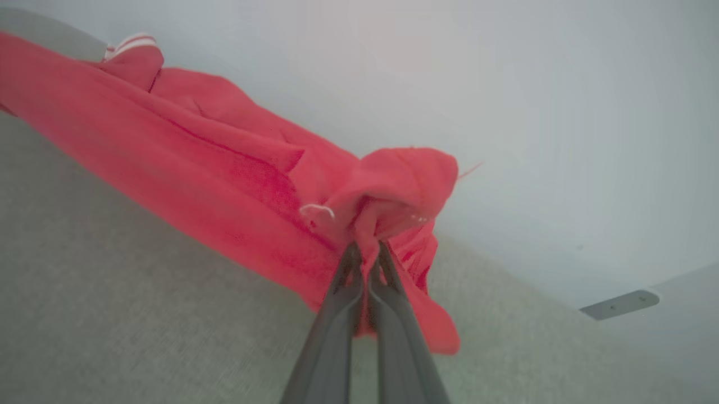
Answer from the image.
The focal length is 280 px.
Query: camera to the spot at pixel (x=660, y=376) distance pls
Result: 22.4 centimeters
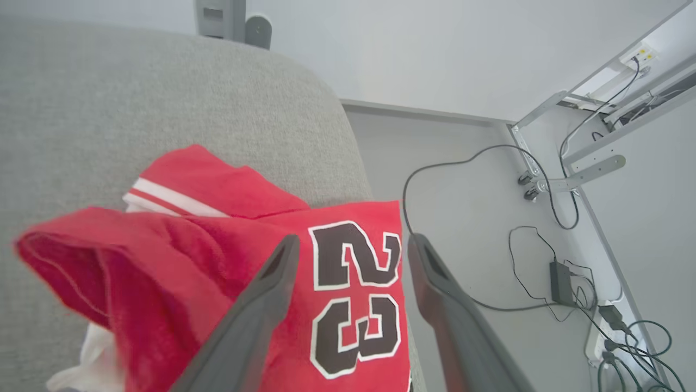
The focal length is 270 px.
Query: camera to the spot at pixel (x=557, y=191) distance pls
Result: 108.6 centimeters
